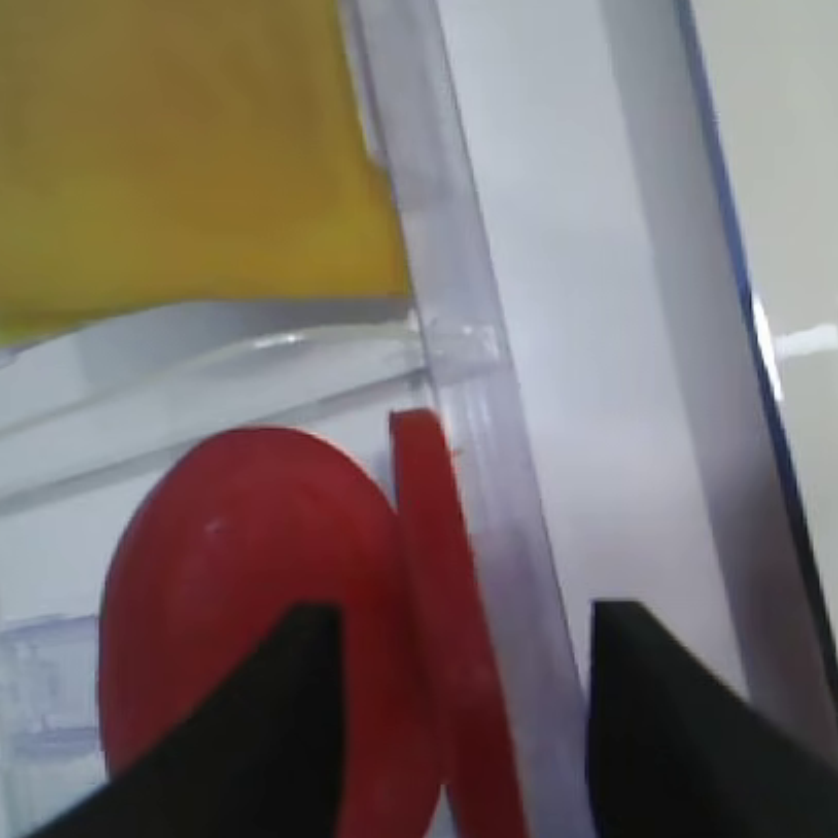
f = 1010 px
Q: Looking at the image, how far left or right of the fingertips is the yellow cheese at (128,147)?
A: 55 millimeters to the left.
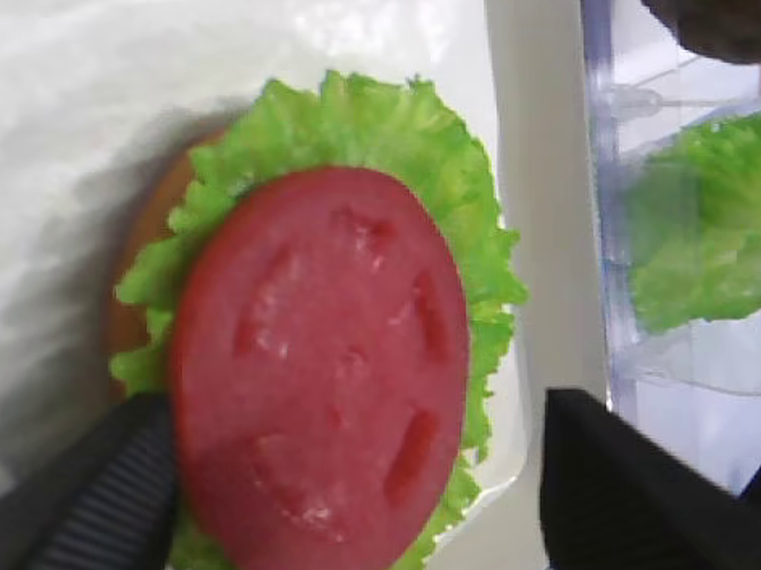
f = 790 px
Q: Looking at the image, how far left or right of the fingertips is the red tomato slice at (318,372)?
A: 8 millimeters to the left.
